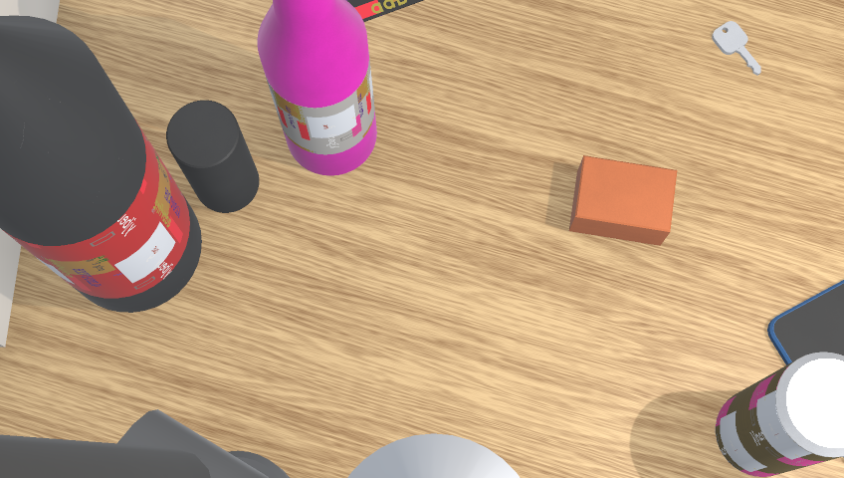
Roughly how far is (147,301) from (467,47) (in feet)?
0.881

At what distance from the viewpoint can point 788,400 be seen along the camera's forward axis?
579mm

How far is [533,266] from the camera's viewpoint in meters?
0.737

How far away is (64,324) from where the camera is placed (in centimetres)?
72.7

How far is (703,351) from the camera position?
722 millimetres

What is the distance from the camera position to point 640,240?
0.736 meters

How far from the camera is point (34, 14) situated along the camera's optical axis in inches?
28.85

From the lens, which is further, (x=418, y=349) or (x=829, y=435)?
(x=418, y=349)

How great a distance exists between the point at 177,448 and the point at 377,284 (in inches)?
10.08

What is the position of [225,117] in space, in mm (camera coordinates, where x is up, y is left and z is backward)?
(71, 114, -671)

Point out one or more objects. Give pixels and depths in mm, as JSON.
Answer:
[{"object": "key", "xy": [735, 44], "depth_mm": 776}, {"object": "can", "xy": [786, 418], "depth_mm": 578}]

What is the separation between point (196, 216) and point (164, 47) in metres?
0.122

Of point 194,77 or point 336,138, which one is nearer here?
point 336,138

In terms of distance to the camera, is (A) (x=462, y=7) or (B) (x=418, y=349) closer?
(B) (x=418, y=349)

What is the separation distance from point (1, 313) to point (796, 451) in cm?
46.6

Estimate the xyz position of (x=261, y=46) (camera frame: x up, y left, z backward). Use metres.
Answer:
(0.103, 0.086, -0.621)

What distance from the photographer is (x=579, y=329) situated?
0.726 metres

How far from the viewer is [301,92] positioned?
0.623m
